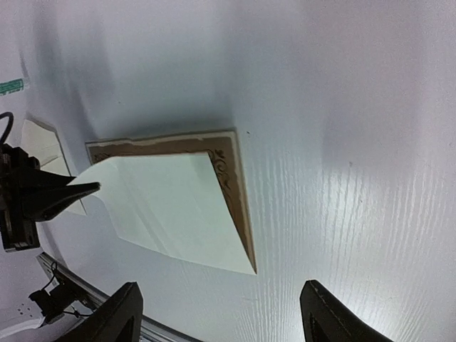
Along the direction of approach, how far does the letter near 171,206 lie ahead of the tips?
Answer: 12.0 centimeters
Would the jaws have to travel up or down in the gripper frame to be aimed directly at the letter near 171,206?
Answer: down
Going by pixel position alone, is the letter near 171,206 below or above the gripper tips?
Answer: above
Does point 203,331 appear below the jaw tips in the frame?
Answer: yes
